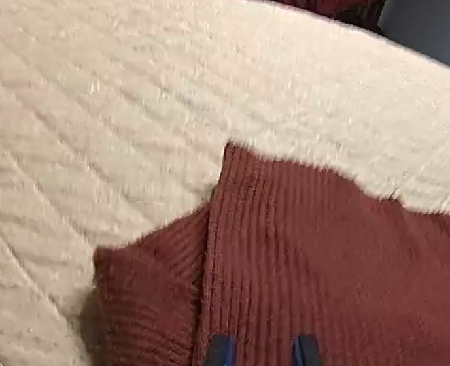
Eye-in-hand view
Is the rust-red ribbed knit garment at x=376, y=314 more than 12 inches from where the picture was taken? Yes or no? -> No
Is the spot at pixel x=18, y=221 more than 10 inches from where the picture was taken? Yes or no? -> No
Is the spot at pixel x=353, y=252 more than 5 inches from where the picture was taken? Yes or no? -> Yes
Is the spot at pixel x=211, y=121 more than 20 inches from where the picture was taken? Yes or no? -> No
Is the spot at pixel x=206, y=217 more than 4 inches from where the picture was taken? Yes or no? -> Yes
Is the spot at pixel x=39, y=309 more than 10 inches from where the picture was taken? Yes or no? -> No
